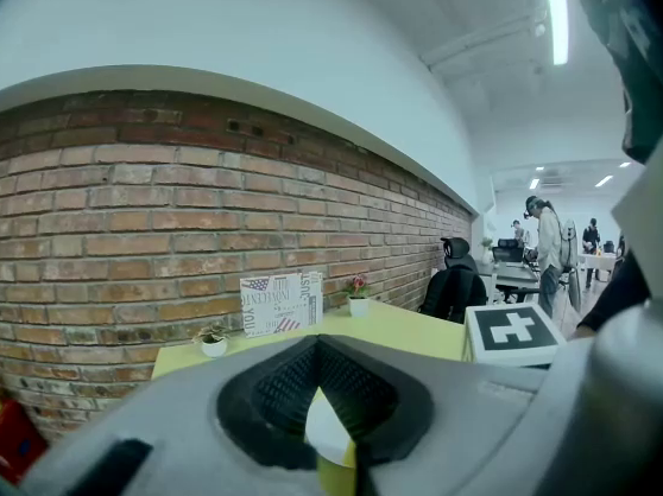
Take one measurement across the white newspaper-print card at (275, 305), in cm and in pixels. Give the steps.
Actual size ~ 24.3 cm
Edge pixels: (242, 308), (321, 301)
Size in the image = sqrt((321 - 242)**2 + (308 - 301)**2) = 79 px
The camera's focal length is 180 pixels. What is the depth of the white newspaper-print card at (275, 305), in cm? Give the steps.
Distance = focal length * actual size / size in the image = 180 * 24.3 / 79 = 55.4 cm
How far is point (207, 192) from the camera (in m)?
0.430
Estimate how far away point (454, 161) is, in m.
1.224
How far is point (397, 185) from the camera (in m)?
0.919
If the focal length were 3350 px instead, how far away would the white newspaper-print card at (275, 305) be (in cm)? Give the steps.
Distance = focal length * actual size / size in the image = 3350 * 24.3 / 79 = 1030.4 cm
